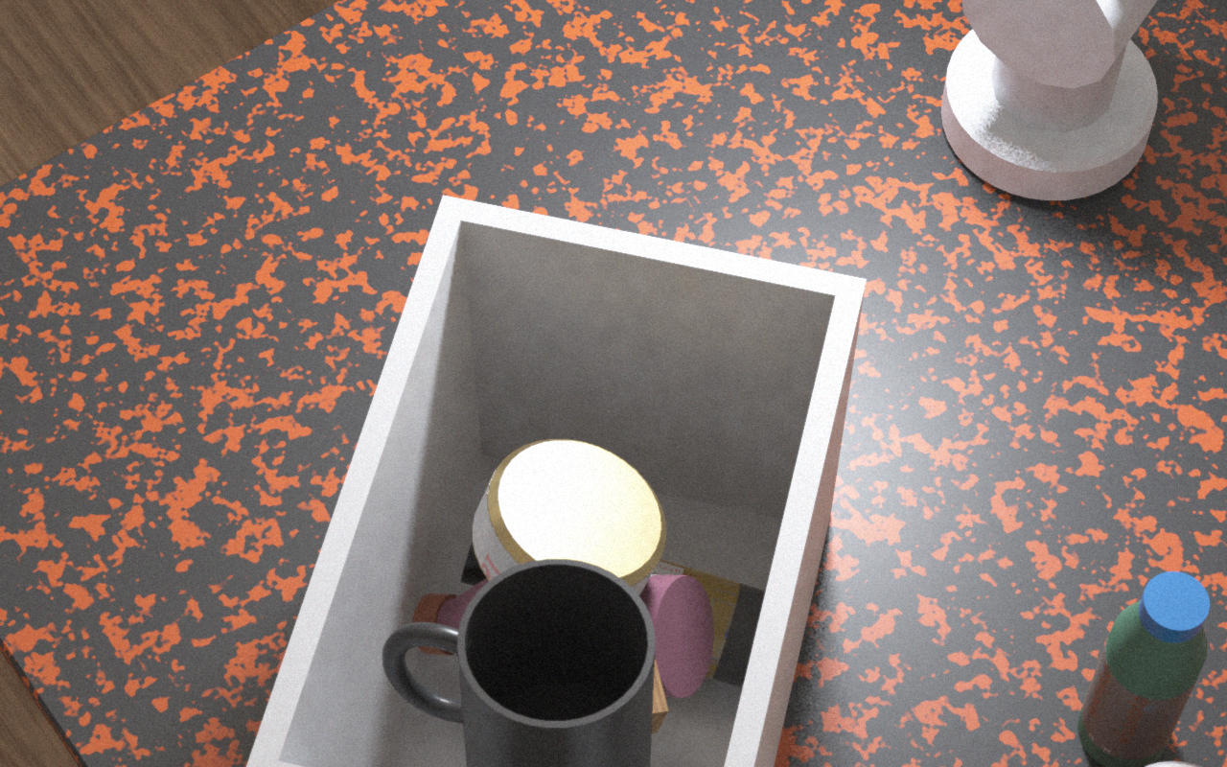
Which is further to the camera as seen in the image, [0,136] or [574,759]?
[0,136]

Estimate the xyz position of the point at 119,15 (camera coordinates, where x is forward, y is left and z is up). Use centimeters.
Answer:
(266.9, 52.6, 39.1)

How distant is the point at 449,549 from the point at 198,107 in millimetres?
338

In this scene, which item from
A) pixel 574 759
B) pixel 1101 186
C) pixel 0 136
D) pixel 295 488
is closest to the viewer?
pixel 574 759

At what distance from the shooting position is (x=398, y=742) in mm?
1258

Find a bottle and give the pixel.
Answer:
(1145, 673)

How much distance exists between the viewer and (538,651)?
1.097 metres

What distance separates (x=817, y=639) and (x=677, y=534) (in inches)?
3.65

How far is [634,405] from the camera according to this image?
1263 millimetres

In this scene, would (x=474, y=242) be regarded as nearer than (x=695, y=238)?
Yes

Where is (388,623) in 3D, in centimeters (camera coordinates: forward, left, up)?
(118.7, 10.6, -11.4)

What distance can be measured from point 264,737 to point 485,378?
0.301 meters

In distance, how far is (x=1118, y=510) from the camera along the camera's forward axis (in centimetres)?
133.0

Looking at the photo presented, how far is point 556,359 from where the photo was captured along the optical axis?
1.243 metres

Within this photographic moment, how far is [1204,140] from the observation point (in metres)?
1.459

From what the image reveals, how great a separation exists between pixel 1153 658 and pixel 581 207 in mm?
447

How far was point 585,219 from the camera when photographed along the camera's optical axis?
1430 millimetres

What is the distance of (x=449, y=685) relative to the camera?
127.4cm
